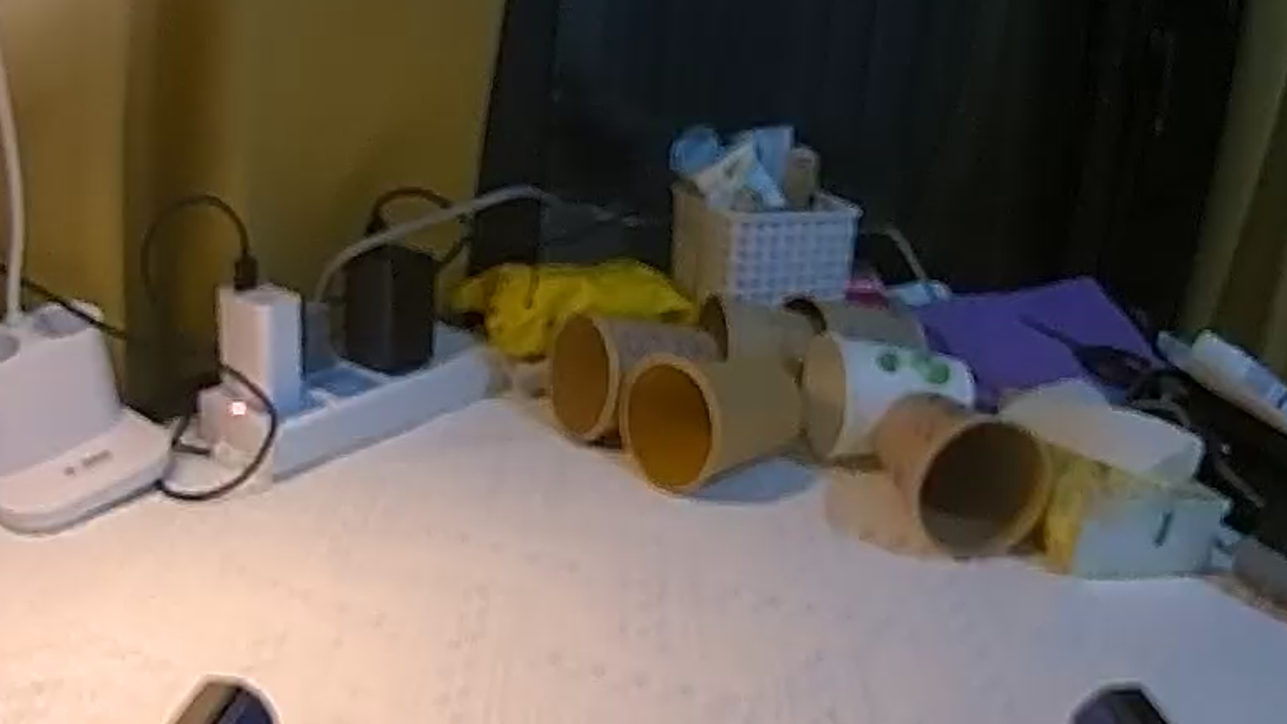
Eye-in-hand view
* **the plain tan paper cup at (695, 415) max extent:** 0.10 metres
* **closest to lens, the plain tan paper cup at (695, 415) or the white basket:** The plain tan paper cup
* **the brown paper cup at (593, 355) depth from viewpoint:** 0.57 metres
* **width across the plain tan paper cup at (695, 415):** 0.06 metres
